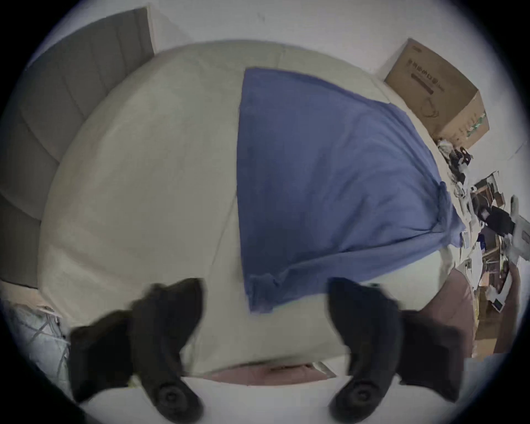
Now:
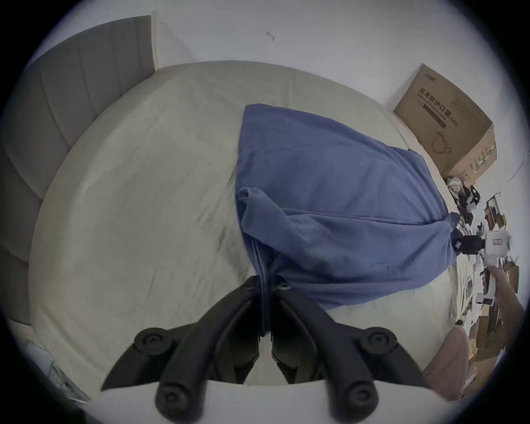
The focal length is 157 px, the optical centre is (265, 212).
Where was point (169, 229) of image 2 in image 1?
[194, 138]
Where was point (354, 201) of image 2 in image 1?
[335, 126]
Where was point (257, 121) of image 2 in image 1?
[255, 79]
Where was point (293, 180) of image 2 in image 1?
[285, 110]
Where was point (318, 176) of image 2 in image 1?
[304, 109]
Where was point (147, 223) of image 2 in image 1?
[176, 137]
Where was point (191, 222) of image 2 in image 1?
[212, 132]
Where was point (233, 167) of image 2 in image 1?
[240, 103]
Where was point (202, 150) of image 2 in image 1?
[215, 96]
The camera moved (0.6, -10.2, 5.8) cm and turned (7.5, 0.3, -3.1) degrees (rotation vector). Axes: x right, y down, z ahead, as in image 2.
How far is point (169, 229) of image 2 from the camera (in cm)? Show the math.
Same point in image 1: (194, 138)
Lens distortion: too large to triangulate
Estimated depth ≈ 14.5 cm
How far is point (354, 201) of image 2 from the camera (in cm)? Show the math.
Same point in image 1: (335, 126)
Lens distortion: too large to triangulate
Estimated depth ≈ 20.2 cm
